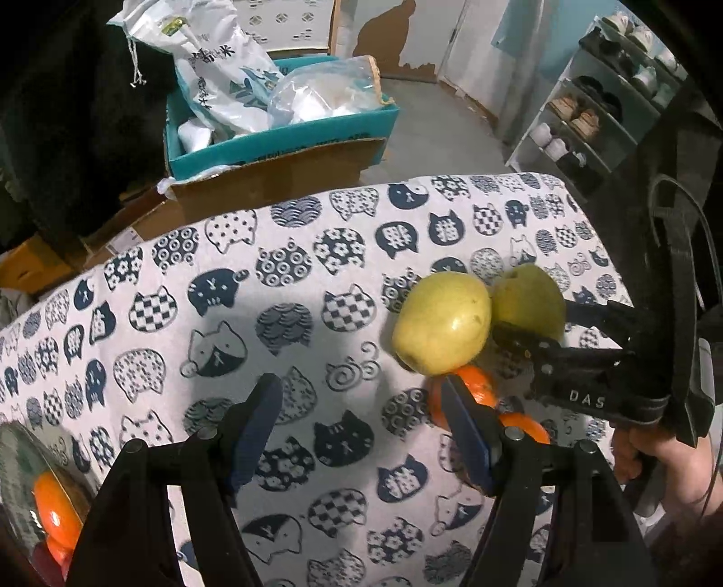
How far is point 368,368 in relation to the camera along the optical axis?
192mm

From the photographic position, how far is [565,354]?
0.12 meters

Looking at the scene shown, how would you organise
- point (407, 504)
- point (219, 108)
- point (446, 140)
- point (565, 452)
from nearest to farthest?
point (565, 452) → point (407, 504) → point (219, 108) → point (446, 140)

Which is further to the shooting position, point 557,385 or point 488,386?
point 488,386

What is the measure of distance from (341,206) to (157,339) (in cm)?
17.4

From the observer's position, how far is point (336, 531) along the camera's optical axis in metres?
0.14

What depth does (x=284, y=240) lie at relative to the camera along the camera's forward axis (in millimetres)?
200

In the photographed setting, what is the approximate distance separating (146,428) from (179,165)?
29.7cm

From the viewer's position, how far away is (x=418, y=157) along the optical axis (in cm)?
87.3

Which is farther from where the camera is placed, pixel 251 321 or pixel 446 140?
pixel 446 140

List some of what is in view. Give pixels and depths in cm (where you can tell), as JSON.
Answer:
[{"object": "glass bowl", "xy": [27, 474]}, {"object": "pears", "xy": [443, 330], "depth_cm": 15.6}, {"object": "shoe rack", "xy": [601, 109]}, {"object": "orange", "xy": [54, 506]}]

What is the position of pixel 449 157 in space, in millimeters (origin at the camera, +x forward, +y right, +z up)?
(917, 346, 567)

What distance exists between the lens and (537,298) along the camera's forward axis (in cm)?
16.6

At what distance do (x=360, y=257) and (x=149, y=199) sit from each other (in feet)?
1.85

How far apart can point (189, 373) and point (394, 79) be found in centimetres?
172.7

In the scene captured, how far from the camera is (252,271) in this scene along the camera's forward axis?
192mm

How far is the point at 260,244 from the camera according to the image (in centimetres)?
19.6

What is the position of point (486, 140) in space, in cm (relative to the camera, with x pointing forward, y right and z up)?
(106.2, 61.3, 79.4)
